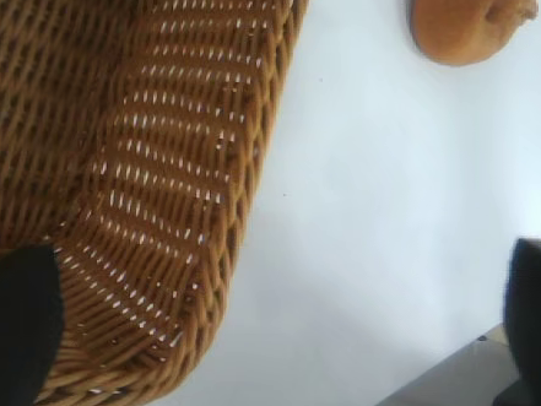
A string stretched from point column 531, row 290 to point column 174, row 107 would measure 7 inches.
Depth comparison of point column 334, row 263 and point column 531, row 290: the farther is point column 334, row 263.
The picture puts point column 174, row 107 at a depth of 10 inches.
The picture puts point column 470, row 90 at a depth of 20 inches.
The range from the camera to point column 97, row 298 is 10 inches.
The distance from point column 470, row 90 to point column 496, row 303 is 8 inches.
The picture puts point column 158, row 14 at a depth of 11 inches.
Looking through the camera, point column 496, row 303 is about 23 inches away.
